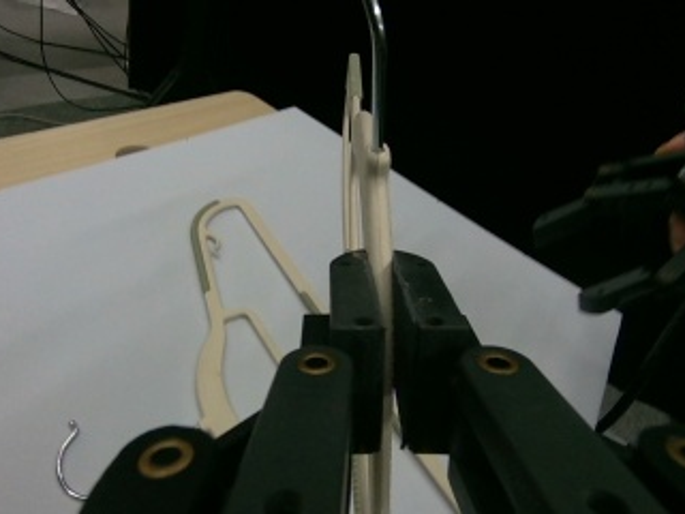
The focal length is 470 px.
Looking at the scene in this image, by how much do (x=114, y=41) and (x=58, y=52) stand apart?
21.3 centimetres

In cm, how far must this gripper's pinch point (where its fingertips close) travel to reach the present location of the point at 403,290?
2.3

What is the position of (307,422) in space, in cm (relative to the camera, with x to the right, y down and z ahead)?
(-0.4, 2.1, 5.9)

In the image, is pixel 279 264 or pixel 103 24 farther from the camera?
pixel 103 24

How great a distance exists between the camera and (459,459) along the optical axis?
2.96 inches

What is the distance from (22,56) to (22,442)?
1979mm

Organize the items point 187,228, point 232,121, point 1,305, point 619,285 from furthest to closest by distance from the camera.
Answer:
point 232,121
point 187,228
point 1,305
point 619,285

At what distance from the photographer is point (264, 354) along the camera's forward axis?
348mm

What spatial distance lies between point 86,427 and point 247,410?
96 millimetres

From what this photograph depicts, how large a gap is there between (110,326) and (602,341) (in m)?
0.474

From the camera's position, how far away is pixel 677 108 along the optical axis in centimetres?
75.5

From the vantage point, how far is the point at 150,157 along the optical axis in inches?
18.79

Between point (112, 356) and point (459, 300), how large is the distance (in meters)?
0.313

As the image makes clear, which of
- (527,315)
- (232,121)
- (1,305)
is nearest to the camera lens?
(1,305)

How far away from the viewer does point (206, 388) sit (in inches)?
12.24

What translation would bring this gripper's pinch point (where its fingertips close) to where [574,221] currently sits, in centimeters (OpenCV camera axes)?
(15.0, -3.2, 20.4)

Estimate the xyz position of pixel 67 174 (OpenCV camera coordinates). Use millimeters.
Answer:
(-251, -75, 421)

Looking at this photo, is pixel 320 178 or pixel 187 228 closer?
pixel 187 228

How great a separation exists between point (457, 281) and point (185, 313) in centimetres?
27.6

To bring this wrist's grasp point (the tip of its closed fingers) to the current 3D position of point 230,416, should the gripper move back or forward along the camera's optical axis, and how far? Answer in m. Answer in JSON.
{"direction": "forward", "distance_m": 0.188}

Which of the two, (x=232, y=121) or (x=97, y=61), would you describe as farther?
(x=97, y=61)

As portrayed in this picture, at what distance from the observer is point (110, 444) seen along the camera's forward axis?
26.9 centimetres

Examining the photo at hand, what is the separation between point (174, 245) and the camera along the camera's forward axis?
0.398 metres

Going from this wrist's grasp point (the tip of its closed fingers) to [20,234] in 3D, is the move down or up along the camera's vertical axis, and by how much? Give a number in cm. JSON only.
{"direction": "up", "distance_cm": 2.5}

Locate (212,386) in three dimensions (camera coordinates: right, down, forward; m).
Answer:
(-0.088, 0.088, 0.313)

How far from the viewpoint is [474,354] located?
2.92 inches

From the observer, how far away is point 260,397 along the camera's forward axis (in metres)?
0.321
